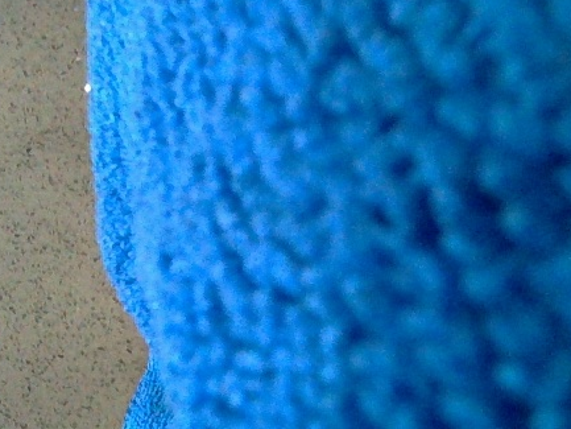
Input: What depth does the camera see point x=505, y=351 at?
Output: 48 millimeters
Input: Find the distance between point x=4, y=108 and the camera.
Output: 312 millimeters
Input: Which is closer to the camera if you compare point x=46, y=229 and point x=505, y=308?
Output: Point x=505, y=308
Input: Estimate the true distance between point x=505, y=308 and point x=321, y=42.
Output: 32 millimeters
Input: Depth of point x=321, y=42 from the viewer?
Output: 55 millimeters
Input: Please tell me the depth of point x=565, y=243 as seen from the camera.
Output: 48 millimeters
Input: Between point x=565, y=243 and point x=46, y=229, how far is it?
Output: 312 millimeters
